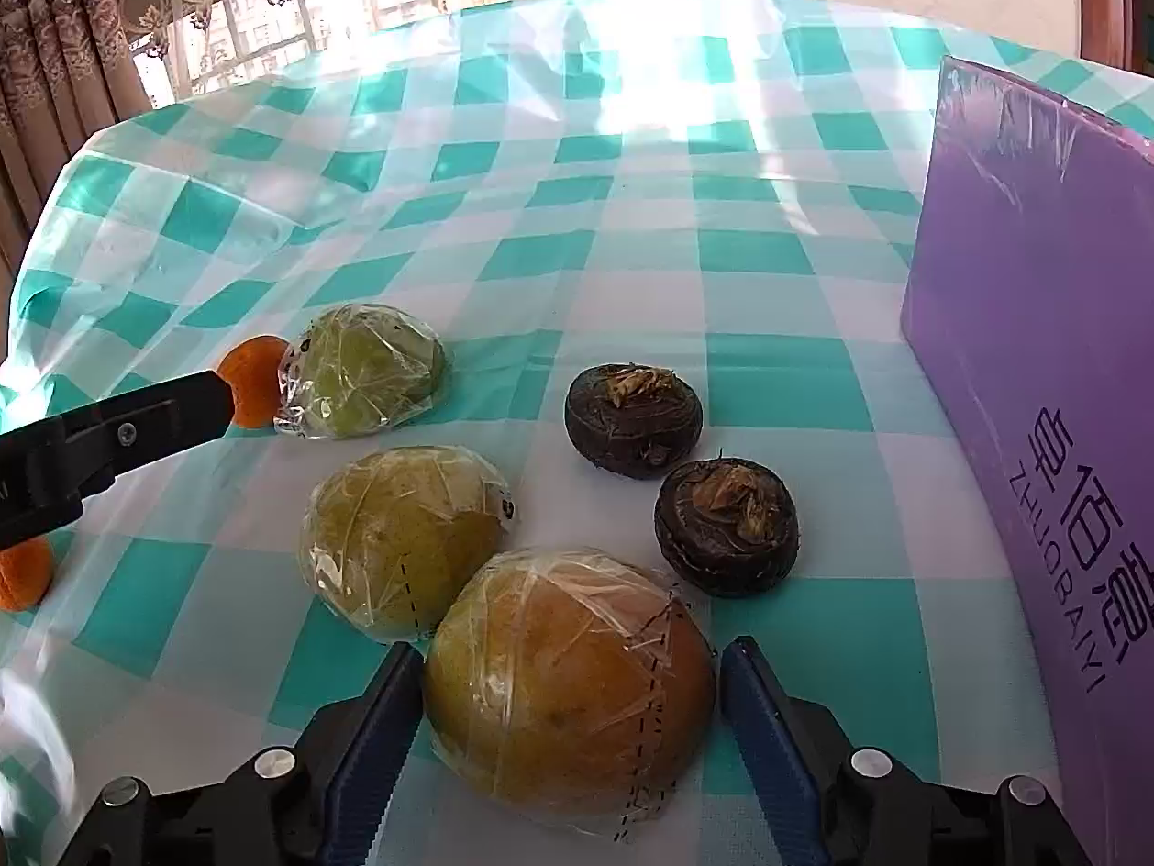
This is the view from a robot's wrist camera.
Operator: the large wrapped yellow-orange fruit how wide
Reply in plain English.
Robot: The width across the large wrapped yellow-orange fruit works out to 2.3 inches.
Operator: Tell me the distance from the camera to the large wrapped yellow-orange fruit. Reply in plain English.
Robot: The camera sees the large wrapped yellow-orange fruit at a depth of 3.8 inches.
